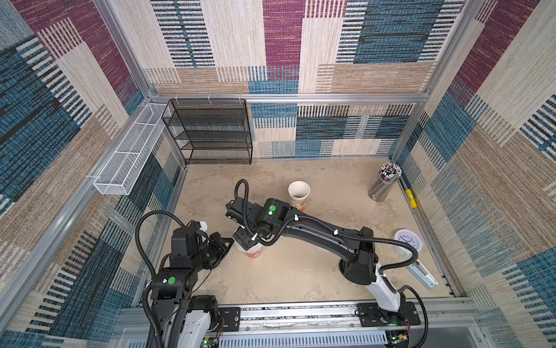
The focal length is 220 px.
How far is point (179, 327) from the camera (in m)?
0.47
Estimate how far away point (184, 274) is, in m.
0.50
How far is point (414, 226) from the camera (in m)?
0.98
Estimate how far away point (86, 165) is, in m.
0.65
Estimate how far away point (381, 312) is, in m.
0.67
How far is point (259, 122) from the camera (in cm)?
109.3
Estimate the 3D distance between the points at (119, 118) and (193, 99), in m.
0.28
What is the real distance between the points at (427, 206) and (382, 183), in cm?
25.2
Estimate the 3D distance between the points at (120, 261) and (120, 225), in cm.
13.0
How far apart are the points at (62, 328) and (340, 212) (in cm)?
98.4
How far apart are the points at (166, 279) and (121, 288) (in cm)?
46.6
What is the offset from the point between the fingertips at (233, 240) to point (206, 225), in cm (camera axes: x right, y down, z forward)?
-8.0, -5.8, -3.2
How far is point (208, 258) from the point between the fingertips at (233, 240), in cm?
13.7
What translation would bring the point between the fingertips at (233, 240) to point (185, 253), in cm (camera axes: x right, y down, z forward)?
-7.2, -2.6, -20.5
